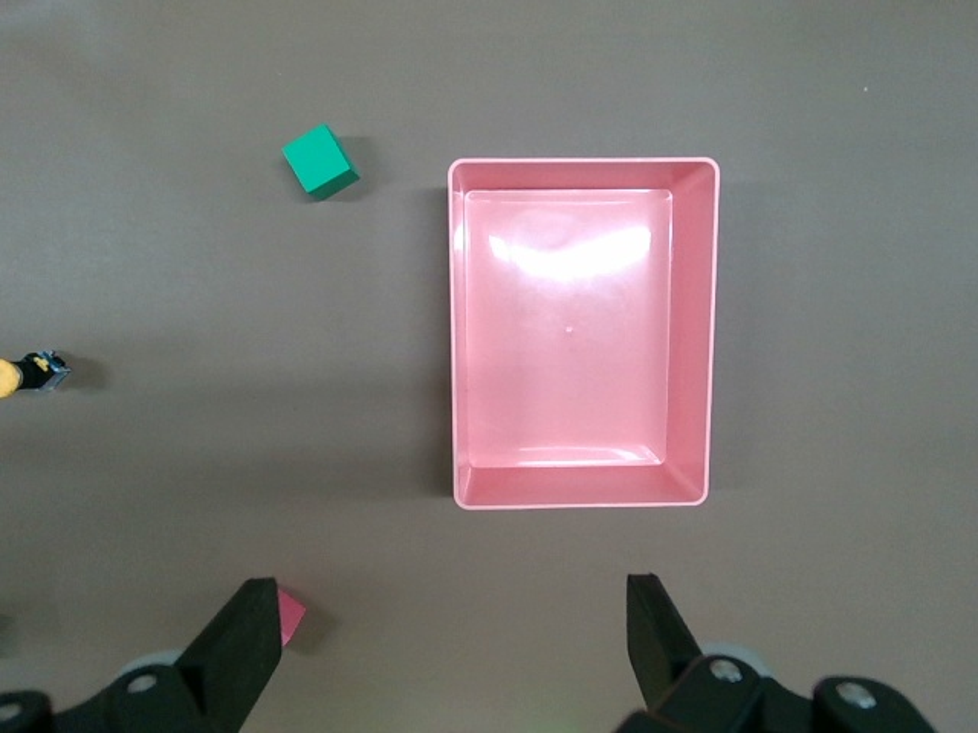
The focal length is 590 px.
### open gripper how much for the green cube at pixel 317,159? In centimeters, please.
5.2 cm

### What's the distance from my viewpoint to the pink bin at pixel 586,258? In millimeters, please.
625 mm

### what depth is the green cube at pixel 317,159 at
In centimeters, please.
56.6 cm

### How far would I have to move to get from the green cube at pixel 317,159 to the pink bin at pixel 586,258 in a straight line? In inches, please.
11.3 in

